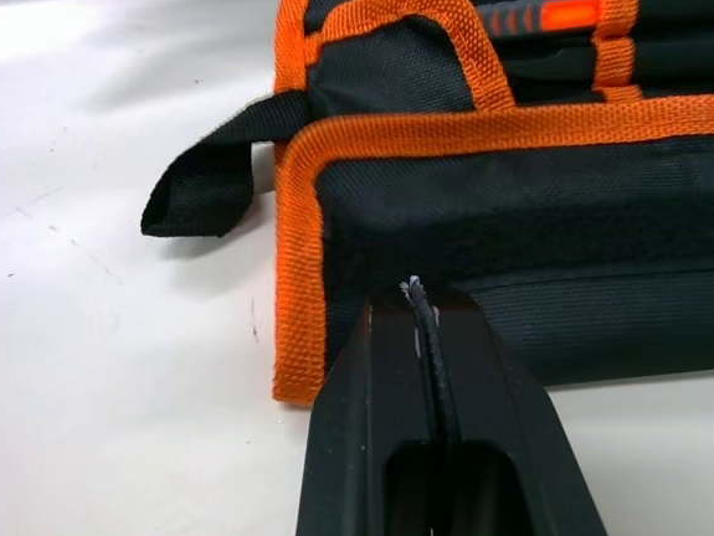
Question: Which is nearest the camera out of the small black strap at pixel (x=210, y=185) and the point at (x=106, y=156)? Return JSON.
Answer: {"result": "small black strap at pixel (x=210, y=185)"}

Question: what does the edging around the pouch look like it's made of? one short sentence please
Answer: it looks like woven fabric webbing.

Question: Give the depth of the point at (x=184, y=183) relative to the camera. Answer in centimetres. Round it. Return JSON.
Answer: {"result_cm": 12}

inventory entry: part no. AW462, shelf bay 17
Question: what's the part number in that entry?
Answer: AW462

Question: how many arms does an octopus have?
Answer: eight arms

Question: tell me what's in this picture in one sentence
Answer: a black pouch with orange edging and some tools tucked in it lies on a white surface, with a dark gripper in front of it.

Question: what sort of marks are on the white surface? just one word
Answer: scuffs

